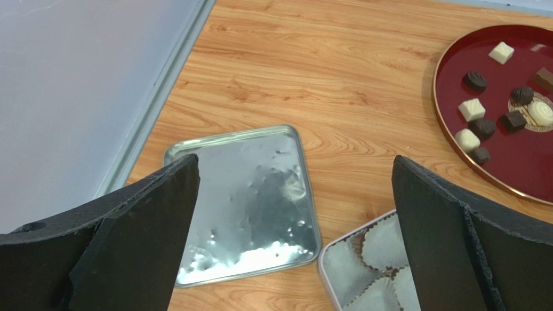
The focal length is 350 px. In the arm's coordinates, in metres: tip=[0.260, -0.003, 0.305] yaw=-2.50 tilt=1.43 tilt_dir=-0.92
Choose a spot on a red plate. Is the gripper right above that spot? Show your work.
Red plate: pixel (530, 167)
Where the gripper would land: (299, 272)
Gap right in the image ≈ 0.308 m
Gap up in the image ≈ 0.131 m
Image right, in the arm's axes = (cos(yaw), sin(yaw)) = (cos(-2.50), sin(-2.50)) = (-0.801, -0.598)
Image up, in the arm's axes = (-sin(yaw), cos(yaw)) = (0.598, -0.801)
Move = gap right · image right + gap up · image up = 0.308 · (-0.801, -0.598) + 0.131 · (0.598, -0.801) = (-0.168, -0.289) m
Target = tip + move = (0.260, -0.003) + (-0.168, -0.289) = (0.092, -0.292) m
Distance to move = √((-0.168)² + (-0.289)²) = 0.334 m
Lined up (within 0.02 m)? 0.334 ≥ 0.02, so no
